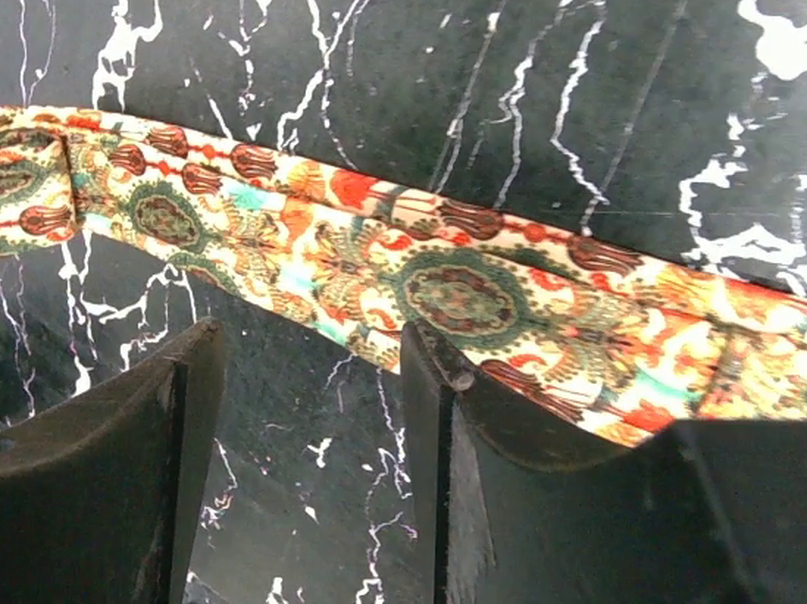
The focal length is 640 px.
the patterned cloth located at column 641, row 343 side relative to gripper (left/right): right
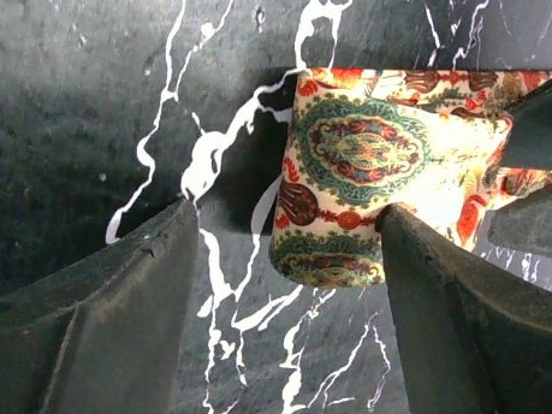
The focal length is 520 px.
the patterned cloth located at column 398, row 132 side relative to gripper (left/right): right
